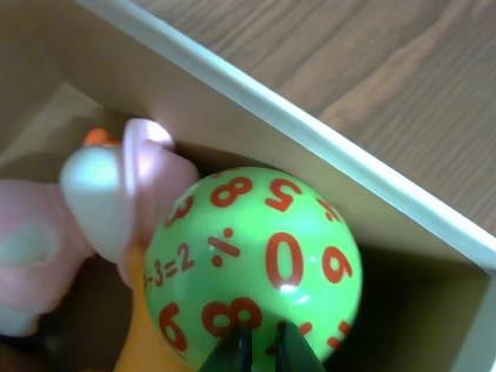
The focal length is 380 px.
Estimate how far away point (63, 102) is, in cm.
18.7
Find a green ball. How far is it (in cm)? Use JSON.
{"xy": [252, 260], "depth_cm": 8.8}
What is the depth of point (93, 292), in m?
0.169
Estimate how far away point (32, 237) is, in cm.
12.4
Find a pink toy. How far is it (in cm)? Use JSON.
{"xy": [9, 233], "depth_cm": 12.2}
